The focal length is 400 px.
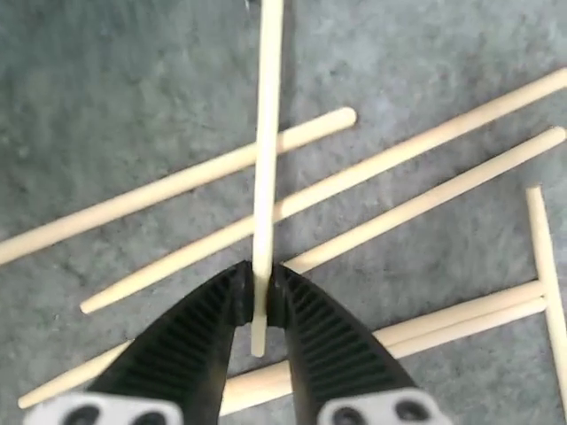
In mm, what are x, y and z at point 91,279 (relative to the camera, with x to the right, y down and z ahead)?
(-64, 24, 138)

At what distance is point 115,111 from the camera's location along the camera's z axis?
0.132m

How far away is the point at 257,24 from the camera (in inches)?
5.09

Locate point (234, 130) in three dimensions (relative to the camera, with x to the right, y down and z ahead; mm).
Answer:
(-15, -26, 135)

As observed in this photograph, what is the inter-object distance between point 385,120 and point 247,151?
4.8cm

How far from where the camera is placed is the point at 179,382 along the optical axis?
0.085 metres

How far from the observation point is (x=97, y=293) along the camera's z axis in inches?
5.45

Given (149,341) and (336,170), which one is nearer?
(149,341)

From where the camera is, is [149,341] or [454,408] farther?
[454,408]

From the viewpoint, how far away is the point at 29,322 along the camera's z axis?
0.138 meters

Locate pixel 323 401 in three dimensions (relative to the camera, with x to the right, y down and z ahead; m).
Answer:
(0.009, 0.039, 0.081)

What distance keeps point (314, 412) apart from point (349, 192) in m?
0.077

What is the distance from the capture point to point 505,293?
0.502 feet

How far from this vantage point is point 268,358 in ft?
0.493

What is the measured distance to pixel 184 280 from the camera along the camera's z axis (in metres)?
0.141

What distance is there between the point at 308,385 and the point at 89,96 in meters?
0.109

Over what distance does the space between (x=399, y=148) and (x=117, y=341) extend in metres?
0.119

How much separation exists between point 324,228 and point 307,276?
0.060 feet

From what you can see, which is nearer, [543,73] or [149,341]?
[149,341]

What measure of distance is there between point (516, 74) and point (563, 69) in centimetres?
1.6

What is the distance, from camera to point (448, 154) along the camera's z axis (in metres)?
0.141
